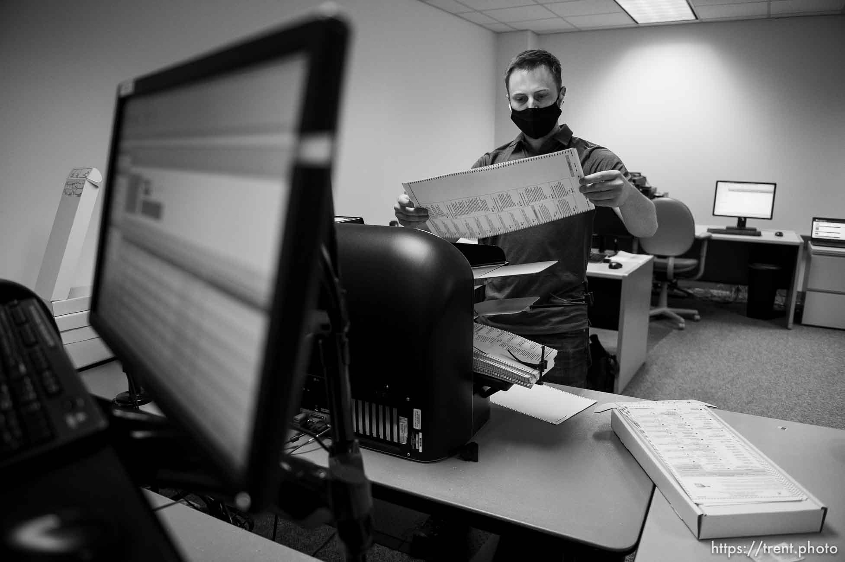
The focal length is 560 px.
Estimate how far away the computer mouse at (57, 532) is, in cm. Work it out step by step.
Edge pixels: (0, 538), (114, 538)
True span ≈ 6.2 cm
Span in pixels = 114 - 0 = 114 px
Depth = focal length * true span / span in pixels = 560 * 6.2 / 114 = 30.5 cm
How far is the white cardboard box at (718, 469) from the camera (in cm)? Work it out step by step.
Edge pixels: (617, 402), (776, 535)
True span ≈ 30.3 cm
Span in pixels = sqrt((776 - 617)^2 + (535 - 402)^2) = 207 px
Depth = focal length * true span / span in pixels = 560 * 30.3 / 207 = 82.0 cm
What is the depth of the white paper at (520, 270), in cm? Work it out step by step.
Edge pixels: (472, 272), (553, 265)
True span ≈ 16.4 cm
Span in pixels = sqrt((553 - 472)^2 + (272 - 265)^2) = 81 px
Depth = focal length * true span / span in pixels = 560 * 16.4 / 81 = 113.4 cm
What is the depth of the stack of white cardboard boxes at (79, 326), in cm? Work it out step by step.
Edge pixels: (71, 291), (98, 364)
True span ≈ 23.0 cm
Span in pixels = sqrt((98 - 71)^2 + (364 - 291)^2) = 78 px
Depth = focal length * true span / span in pixels = 560 * 23.0 / 78 = 165.1 cm
